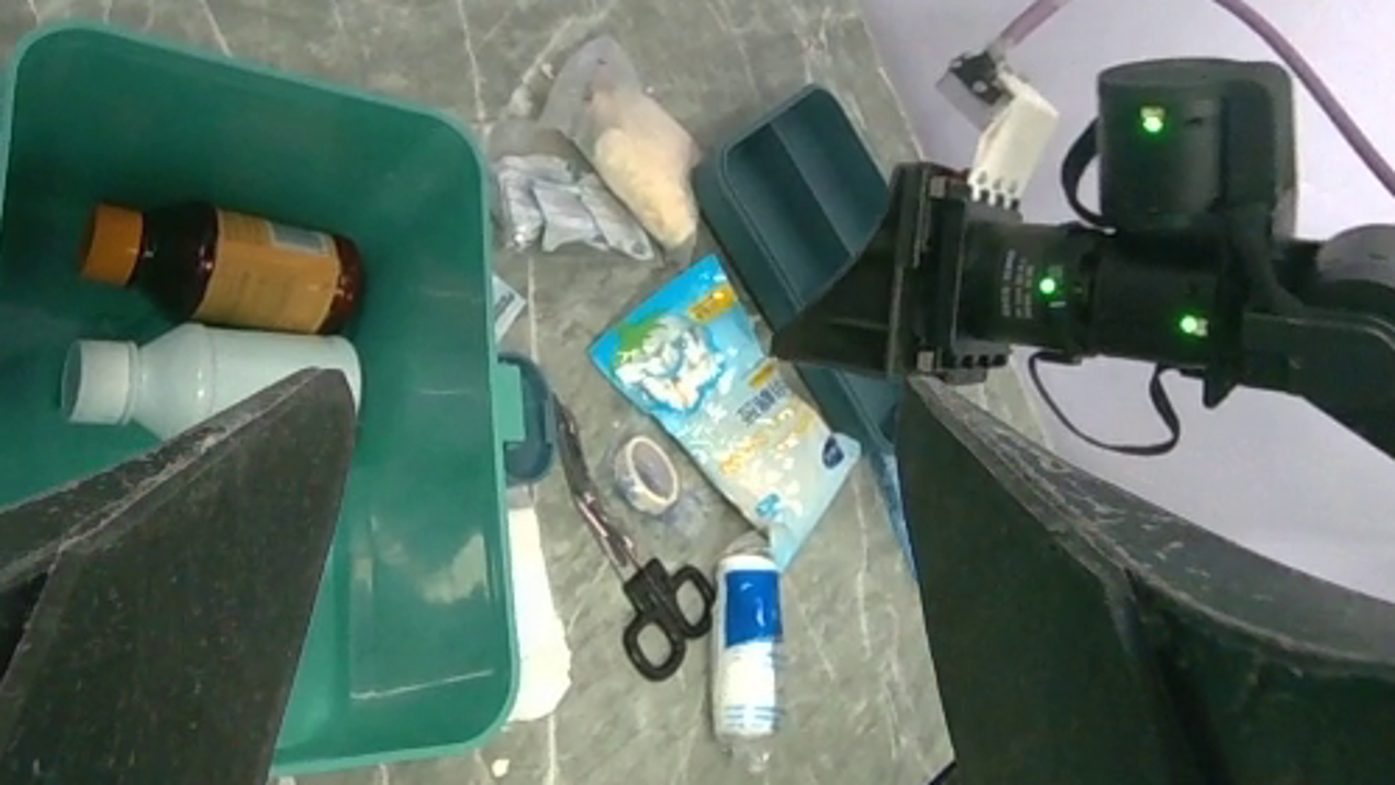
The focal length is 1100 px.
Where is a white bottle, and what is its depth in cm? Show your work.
Position in the image: (197, 370)
Edges: (61, 399), (354, 352)
Size in the image = √((354 − 61)² + (399 − 352)²) = 297 px
True size ≈ 10.3 cm
Distance from the camera = focal length × true size / size in the image = 1100 × 10.3 / 297 = 38.1 cm
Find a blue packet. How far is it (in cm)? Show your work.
Position in the image: (686, 356)
Edges: (647, 300), (823, 511)
Size in the image = √((823 − 647)² + (511 − 300)²) = 275 px
True size ≈ 14.7 cm
Distance from the camera = focal length × true size / size in the image = 1100 × 14.7 / 275 = 58.8 cm
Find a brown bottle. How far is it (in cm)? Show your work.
Position in the image: (222, 269)
Edges: (88, 236), (357, 302)
Size in the image = √((357 − 88)² + (302 − 236)²) = 277 px
True size ≈ 10.1 cm
Distance from the camera = focal length × true size / size in the image = 1100 × 10.1 / 277 = 40.1 cm
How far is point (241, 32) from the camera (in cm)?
50.1
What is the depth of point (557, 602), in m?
0.501
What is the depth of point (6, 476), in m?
0.375
